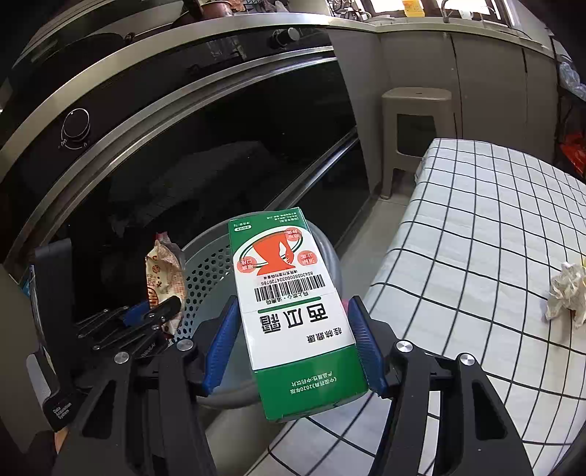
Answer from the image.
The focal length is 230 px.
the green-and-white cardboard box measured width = 5cm.
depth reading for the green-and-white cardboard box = 10cm.
